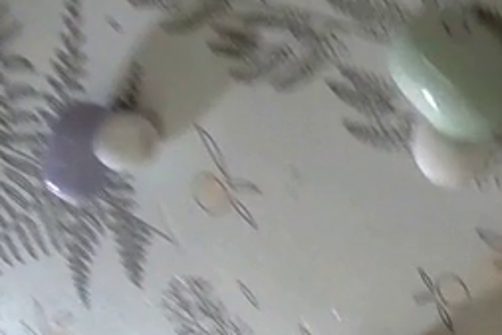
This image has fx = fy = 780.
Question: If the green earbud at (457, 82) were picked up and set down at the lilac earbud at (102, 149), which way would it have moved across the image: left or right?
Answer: left

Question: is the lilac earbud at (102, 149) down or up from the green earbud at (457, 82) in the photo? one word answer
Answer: down

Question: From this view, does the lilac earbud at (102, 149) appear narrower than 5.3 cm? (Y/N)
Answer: Y

